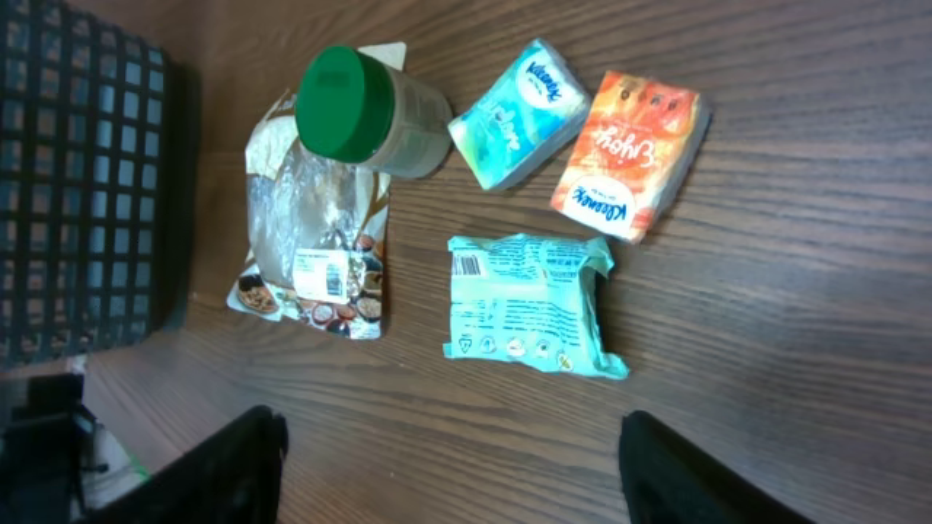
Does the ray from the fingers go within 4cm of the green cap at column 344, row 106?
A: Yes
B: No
B
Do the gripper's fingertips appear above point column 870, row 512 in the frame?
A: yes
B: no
A
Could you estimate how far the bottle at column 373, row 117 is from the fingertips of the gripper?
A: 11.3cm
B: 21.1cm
B
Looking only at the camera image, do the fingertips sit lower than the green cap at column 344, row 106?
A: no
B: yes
B
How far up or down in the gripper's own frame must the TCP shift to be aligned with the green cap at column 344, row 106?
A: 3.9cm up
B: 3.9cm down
A
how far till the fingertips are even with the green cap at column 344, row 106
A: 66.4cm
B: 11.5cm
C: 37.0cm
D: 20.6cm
D
